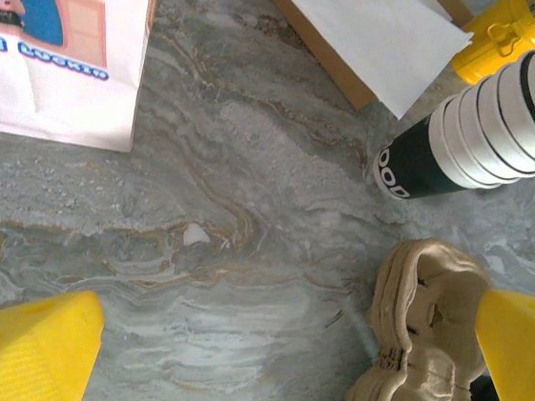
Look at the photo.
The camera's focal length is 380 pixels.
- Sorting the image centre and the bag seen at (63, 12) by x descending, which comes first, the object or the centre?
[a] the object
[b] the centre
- [b] the centre
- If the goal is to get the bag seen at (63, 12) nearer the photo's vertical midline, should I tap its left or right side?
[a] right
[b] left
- [b] left
